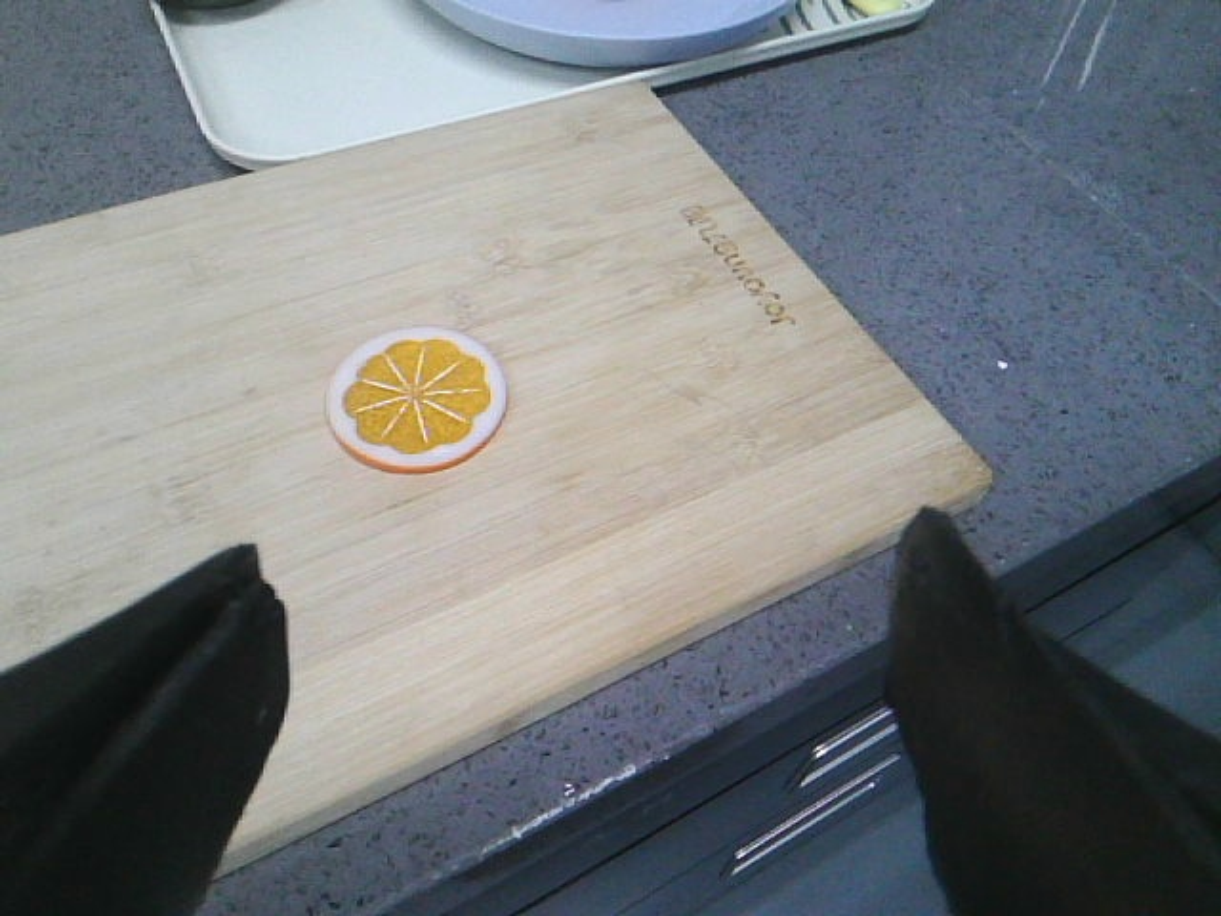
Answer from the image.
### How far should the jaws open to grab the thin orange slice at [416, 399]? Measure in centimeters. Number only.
5.7

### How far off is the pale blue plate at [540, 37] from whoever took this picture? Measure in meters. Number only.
0.417

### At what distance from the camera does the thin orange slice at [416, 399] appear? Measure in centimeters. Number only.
30.3

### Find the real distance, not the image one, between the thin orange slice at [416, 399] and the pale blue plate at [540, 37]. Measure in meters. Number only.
0.201

